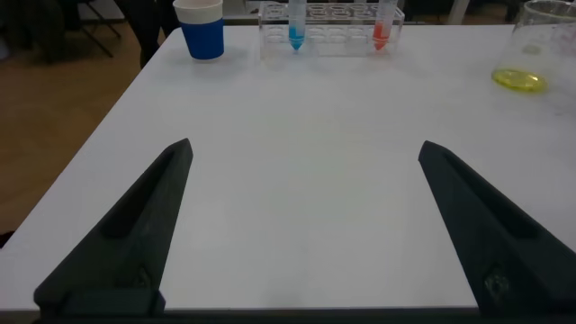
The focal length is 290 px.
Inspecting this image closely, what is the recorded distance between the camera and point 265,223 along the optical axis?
264 mm

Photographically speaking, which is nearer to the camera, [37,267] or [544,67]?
[37,267]

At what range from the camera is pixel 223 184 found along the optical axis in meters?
0.299

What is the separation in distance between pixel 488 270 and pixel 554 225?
0.846 ft

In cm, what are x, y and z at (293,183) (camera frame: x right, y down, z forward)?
(1.1, 2.3, 30.0)

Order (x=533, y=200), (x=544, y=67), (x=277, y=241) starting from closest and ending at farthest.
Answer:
(x=277, y=241) < (x=533, y=200) < (x=544, y=67)

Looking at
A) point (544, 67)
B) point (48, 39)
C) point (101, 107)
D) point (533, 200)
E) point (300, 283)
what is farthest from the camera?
point (48, 39)

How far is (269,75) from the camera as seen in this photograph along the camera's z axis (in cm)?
46.7

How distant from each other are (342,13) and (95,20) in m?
3.161

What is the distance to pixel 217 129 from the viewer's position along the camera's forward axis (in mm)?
366

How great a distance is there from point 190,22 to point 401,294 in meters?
0.453

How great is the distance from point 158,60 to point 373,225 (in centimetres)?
45.0

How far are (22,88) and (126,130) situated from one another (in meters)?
2.213

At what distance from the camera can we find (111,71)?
2.070 meters

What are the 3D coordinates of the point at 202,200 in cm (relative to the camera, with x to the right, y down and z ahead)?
(-7.8, 3.8, 28.3)

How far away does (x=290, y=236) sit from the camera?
0.835 ft

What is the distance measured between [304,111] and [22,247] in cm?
32.5

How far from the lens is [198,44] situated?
47.4 cm

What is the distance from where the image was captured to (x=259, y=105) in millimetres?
404

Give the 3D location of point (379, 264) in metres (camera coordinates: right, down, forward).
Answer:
(0.078, 0.084, 0.236)

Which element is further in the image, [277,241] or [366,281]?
[277,241]

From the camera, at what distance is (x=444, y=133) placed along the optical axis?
0.358 meters

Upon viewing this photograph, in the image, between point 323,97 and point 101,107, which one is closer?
point 323,97
